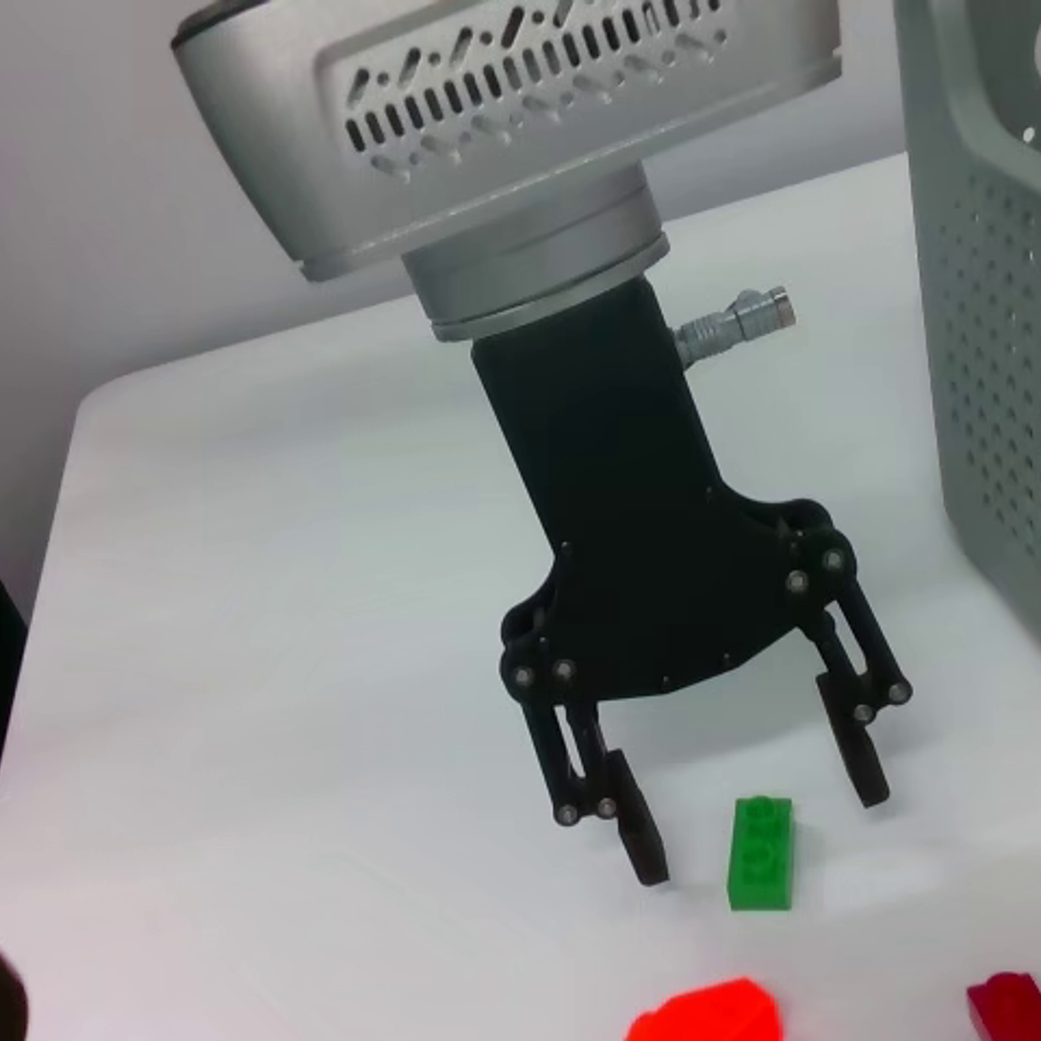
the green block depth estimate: 14 in
